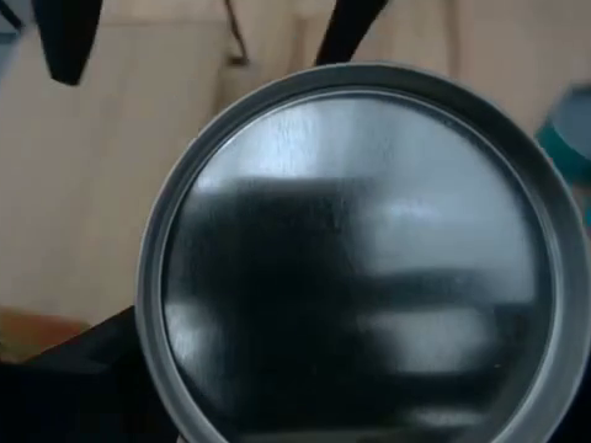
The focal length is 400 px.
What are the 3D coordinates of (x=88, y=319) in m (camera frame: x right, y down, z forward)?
(-0.126, 0.059, 0.241)

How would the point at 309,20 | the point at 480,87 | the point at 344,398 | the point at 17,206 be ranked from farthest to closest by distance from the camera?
the point at 309,20 → the point at 480,87 → the point at 17,206 → the point at 344,398

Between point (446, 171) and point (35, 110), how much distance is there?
1.148ft

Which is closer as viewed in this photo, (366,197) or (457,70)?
(366,197)

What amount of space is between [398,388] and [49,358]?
0.054m

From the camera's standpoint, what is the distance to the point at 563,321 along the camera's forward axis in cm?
6.2

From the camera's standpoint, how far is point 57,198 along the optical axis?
0.279 m

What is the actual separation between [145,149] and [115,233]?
0.212ft

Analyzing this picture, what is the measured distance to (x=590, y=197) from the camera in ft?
0.889

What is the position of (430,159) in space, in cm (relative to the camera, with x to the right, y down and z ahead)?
(2.3, -1.0, 6.7)

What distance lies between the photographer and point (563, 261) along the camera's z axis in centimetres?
6.3

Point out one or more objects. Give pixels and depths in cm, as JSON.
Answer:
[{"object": "held can", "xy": [366, 251], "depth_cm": 6.5}]

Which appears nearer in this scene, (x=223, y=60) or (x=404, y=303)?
(x=404, y=303)

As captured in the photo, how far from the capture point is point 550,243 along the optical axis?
0.064 m

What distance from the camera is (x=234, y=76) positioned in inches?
14.02

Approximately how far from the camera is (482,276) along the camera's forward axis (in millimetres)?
64

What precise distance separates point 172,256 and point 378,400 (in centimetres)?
4.0

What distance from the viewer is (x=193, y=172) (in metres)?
0.068
